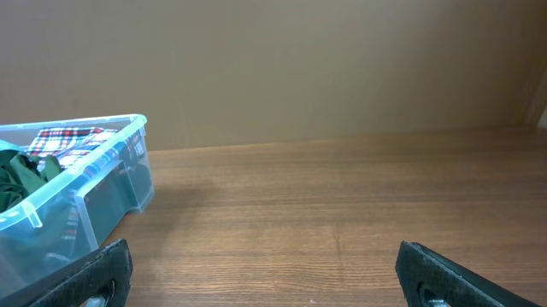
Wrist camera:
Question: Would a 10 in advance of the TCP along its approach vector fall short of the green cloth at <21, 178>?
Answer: no

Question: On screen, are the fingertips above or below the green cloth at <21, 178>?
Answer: below

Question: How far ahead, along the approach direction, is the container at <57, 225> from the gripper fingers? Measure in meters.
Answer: 0.147

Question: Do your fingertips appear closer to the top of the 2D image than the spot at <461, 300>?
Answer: yes

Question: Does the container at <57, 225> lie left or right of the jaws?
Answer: left

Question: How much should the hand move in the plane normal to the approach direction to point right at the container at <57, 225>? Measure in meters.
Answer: left 0.215; down 0.110

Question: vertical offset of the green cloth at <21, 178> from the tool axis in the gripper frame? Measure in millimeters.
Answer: down 78

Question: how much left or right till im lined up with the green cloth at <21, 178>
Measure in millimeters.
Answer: left 271

